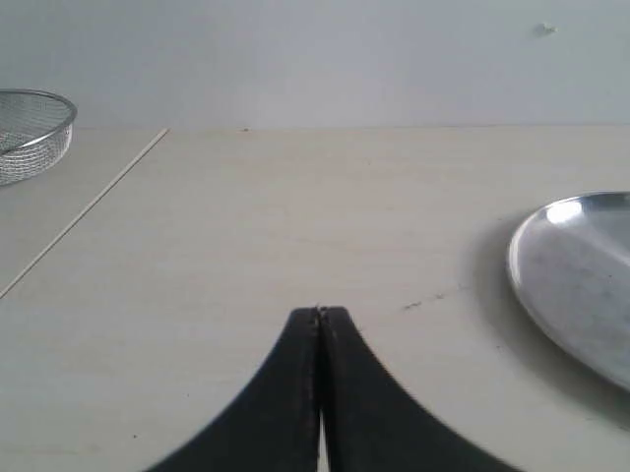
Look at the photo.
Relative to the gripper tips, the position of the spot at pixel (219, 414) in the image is lower.
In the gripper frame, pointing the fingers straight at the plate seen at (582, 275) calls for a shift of 0.216 m right and 0.114 m down.
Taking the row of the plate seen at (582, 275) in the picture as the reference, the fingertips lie below it.
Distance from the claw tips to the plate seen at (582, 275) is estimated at 0.351 m.
